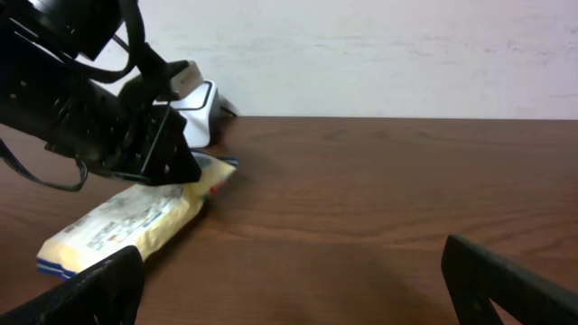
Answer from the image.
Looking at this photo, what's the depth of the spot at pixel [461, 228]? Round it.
approximately 33 cm

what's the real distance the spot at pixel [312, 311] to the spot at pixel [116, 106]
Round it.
approximately 23 cm

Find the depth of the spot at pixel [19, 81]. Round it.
approximately 17 cm

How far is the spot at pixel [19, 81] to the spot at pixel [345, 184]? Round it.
approximately 34 cm

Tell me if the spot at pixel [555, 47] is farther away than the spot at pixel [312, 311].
yes

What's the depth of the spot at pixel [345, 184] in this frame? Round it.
approximately 40 cm

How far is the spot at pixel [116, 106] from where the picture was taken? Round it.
approximately 23 cm

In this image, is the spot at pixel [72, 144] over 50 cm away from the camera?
no

